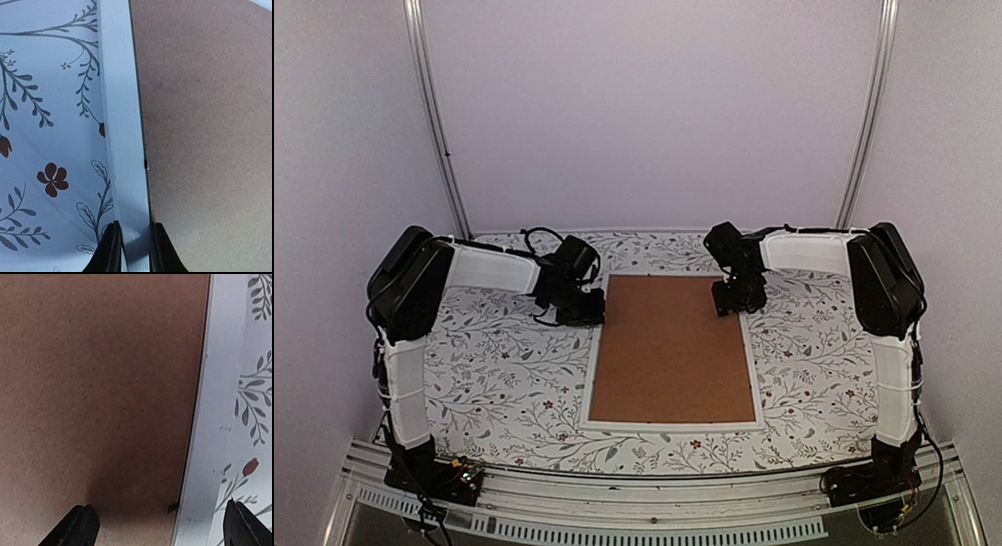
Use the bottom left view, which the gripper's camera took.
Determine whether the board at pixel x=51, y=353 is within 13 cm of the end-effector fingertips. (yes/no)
yes
